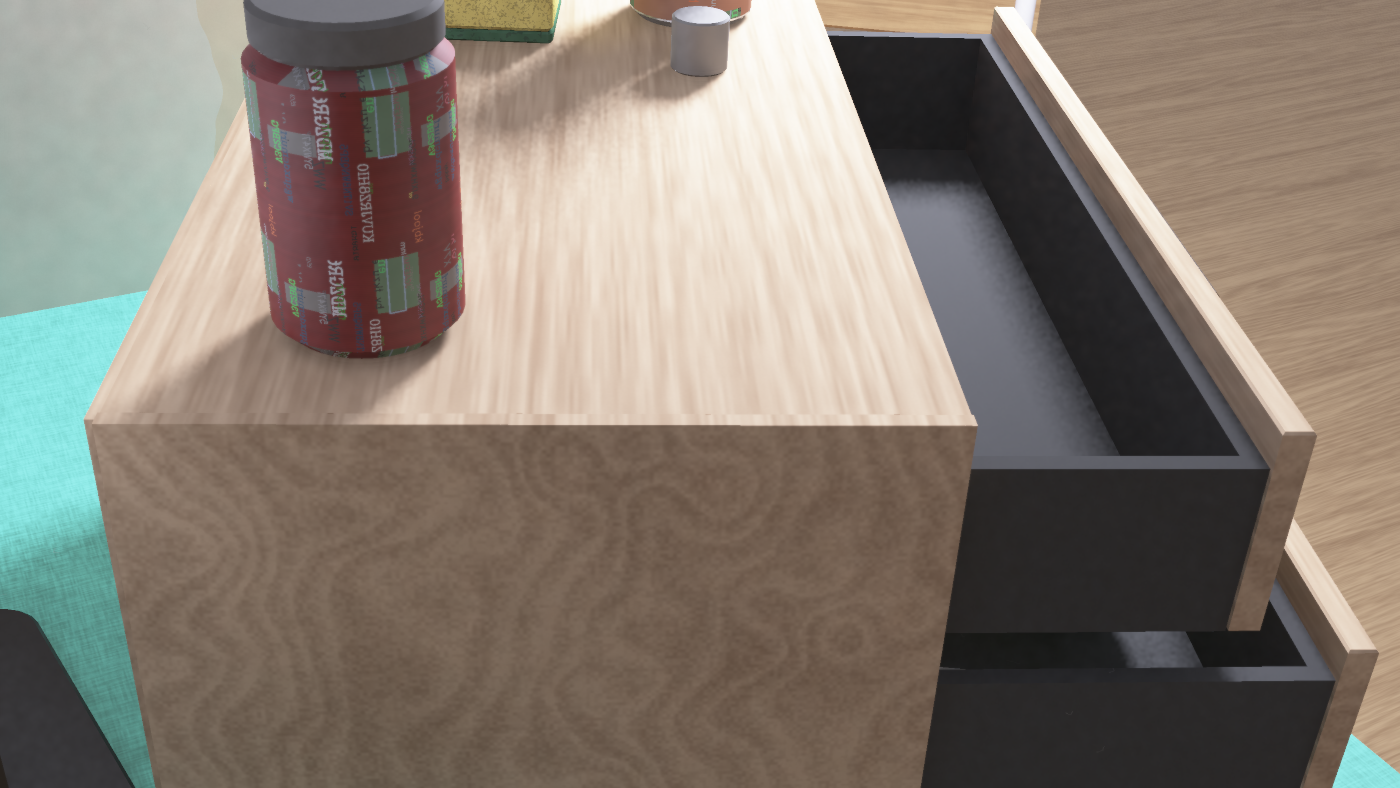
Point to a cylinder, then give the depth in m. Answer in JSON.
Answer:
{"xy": [699, 41], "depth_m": 0.767}

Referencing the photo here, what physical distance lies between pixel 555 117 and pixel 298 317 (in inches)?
9.18

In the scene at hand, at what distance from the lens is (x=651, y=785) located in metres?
0.592

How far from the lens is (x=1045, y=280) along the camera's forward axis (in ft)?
2.583

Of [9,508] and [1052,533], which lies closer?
[1052,533]

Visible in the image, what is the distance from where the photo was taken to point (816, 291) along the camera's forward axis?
59.1 centimetres

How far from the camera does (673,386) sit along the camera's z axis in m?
0.529

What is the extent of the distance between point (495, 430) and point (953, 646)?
0.967ft

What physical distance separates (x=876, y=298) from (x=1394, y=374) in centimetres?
226.3

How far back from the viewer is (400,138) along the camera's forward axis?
495mm

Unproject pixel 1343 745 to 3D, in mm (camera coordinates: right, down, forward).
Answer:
(251, 137, 617)

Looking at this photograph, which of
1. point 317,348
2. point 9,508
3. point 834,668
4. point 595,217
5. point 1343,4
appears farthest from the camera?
point 1343,4

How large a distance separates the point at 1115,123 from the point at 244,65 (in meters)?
3.199

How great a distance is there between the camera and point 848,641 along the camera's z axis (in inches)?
22.07

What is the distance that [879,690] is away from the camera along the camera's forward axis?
22.59 inches

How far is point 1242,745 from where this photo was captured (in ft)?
2.022

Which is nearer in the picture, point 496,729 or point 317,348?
point 317,348

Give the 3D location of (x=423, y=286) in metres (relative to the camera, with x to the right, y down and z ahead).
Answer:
(-0.092, -0.036, 0.526)
